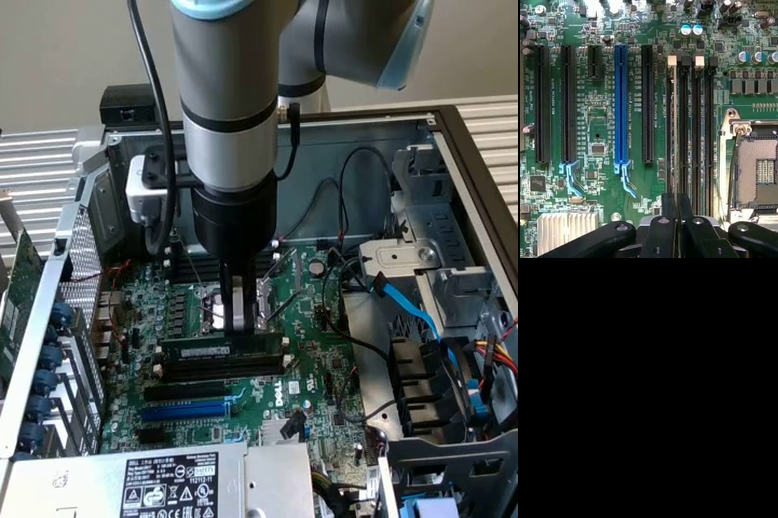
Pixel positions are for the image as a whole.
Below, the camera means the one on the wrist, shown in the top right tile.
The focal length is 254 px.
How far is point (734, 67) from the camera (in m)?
0.204
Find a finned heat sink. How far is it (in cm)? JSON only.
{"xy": [567, 229], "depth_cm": 19.4}
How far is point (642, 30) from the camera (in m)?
0.202
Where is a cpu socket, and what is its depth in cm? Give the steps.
Position in the image: (765, 171)
Endpoints: (765, 136), (765, 208)
Apparent size = 208 − 136 = 72 px
Actual size ≈ 5.8 cm
Depth = focal length × actual size / apparent size = 254 × 5.8 / 72 = 20.5 cm
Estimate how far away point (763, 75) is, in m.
0.204
